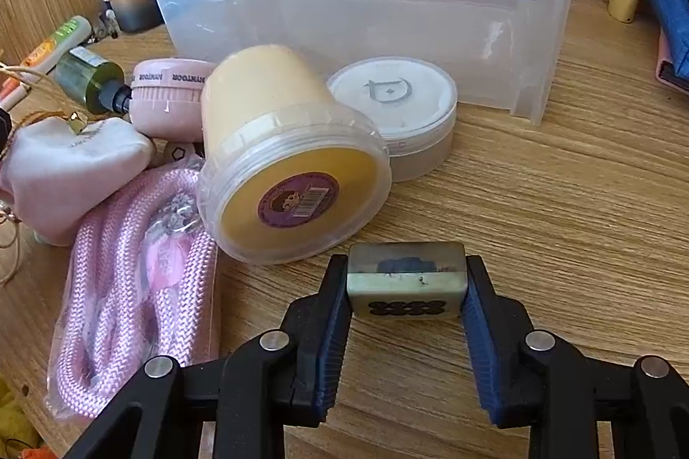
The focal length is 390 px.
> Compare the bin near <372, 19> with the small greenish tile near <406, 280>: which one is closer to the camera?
the small greenish tile
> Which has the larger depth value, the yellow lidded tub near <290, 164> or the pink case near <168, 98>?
the pink case
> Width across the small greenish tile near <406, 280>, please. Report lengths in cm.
around 2.3 centimetres
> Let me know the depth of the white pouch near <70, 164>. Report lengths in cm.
around 11.6 centimetres
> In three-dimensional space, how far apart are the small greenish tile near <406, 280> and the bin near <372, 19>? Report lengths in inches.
around 5.4 inches
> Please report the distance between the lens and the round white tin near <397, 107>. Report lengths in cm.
around 17.3 centimetres
